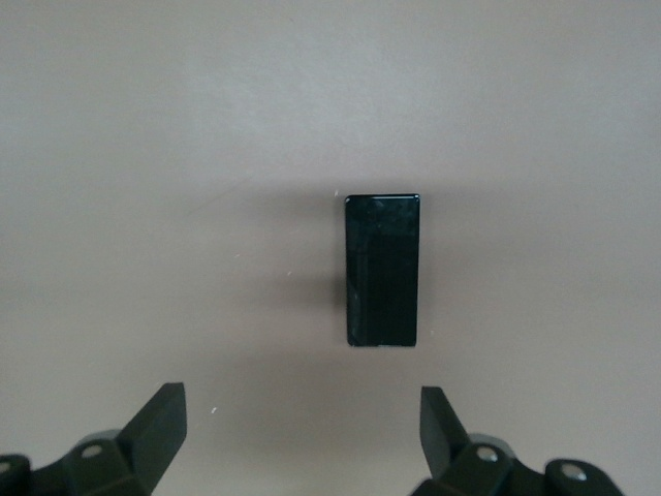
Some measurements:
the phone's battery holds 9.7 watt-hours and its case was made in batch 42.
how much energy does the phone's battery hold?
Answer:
9.7 watt-hours
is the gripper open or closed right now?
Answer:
it's open
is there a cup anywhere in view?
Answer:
no, there's no cup in the photo.
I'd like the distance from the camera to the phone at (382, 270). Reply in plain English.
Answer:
Roughly 38.5 centimeters.
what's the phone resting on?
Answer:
a plain, pale surface
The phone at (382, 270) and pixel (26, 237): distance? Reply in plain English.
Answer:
They're about 35.5 centimeters apart.
